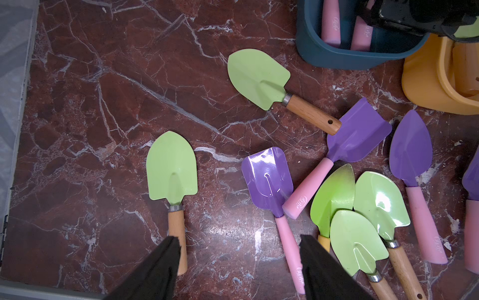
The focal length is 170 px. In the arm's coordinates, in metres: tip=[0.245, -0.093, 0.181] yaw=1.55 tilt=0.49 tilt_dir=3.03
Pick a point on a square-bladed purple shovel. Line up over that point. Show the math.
Square-bladed purple shovel: at (266, 179)
Where the gripper would land: (233, 185)
Offset right in the image: about 0.049 m
Offset up in the image: about 0.011 m
Image right, in the arm's axes = (cos(yaw), sin(yaw)) = (cos(1.55), sin(1.55)) = (0.021, 1.000)
Image up, in the arm's axes = (-sin(yaw), cos(yaw)) = (-1.000, 0.021)
Move = offset right * image right + offset up * image up = 0.049 * (0.021, 1.000) + 0.011 * (-1.000, 0.021) = (-0.010, 0.049) m
Goal = tip + move = (0.245, -0.093) + (-0.010, 0.049) = (0.235, -0.044) m
Distance to move = sqrt((-0.010)^2 + 0.049^2) = 0.050 m
Lined up to begin with (within 0.02 m)? 0.050 >= 0.02, so no
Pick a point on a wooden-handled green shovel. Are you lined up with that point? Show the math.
Wooden-handled green shovel: at (171, 168)
Where the gripper would land: (233, 185)
Offset right in the image: about -0.095 m
Offset up in the image: about 0.025 m
Image right, in the arm's axes = (cos(yaw), sin(yaw)) = (cos(1.55), sin(1.55)) = (0.021, 1.000)
Image up, in the arm's axes = (-sin(yaw), cos(yaw)) = (-1.000, 0.021)
Move = offset right * image right + offset up * image up = -0.095 * (0.021, 1.000) + 0.025 * (-1.000, 0.021) = (-0.027, -0.094) m
Goal = tip + move = (0.245, -0.093) + (-0.027, -0.094) = (0.218, -0.187) m
Distance to move = sqrt((-0.027)^2 + (-0.094)^2) = 0.098 m
Lined up (within 0.02 m)? 0.098 >= 0.02, so no
